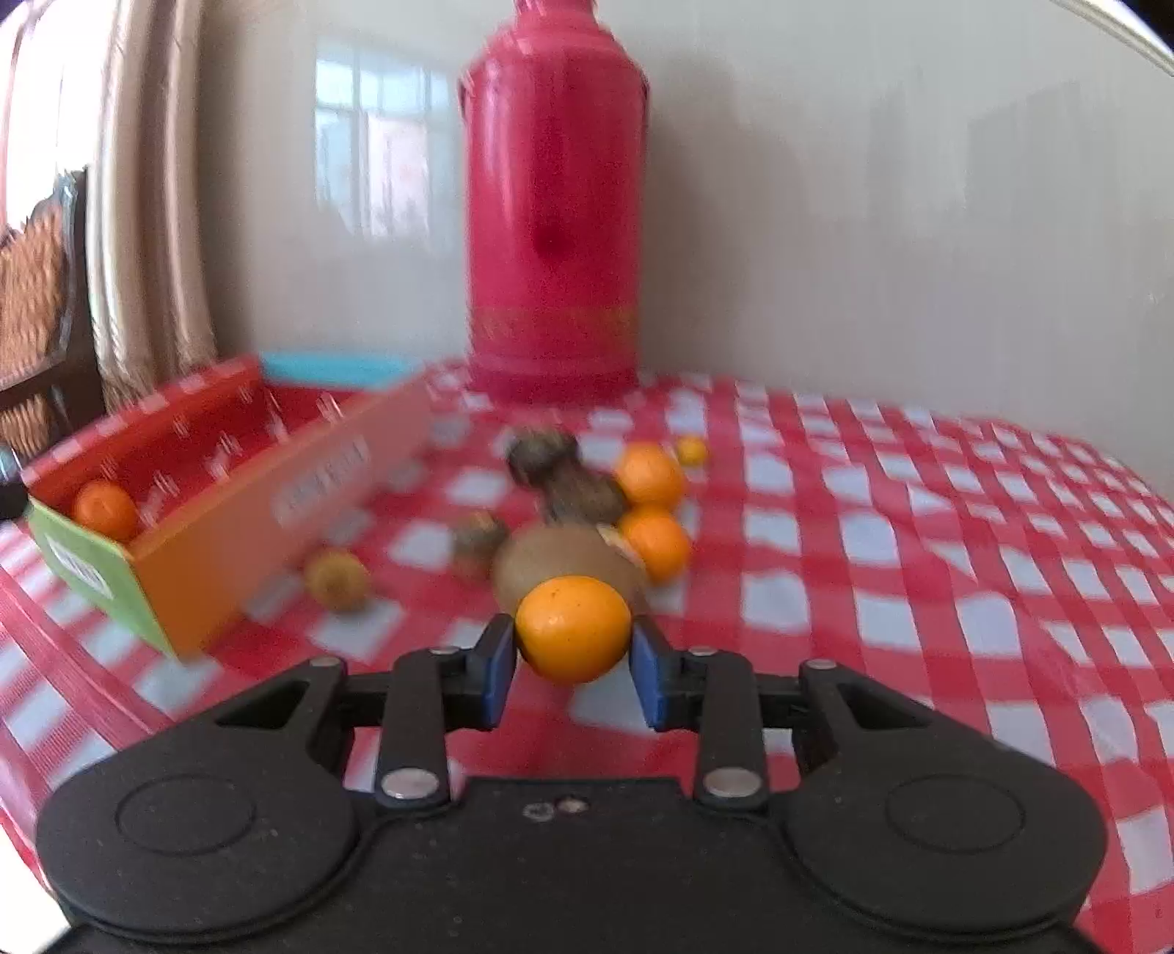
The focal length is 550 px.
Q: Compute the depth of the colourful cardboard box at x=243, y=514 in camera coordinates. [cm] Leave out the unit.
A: 20.6
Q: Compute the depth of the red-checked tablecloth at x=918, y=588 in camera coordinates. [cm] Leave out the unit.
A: 22.8
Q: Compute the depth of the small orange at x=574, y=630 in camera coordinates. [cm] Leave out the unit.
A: 12.3
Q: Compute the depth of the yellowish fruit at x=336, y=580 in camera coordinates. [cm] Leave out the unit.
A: 20.8
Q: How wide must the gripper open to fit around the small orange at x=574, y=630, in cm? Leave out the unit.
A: 2.7
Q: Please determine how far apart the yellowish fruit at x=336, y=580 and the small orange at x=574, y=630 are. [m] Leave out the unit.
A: 0.130
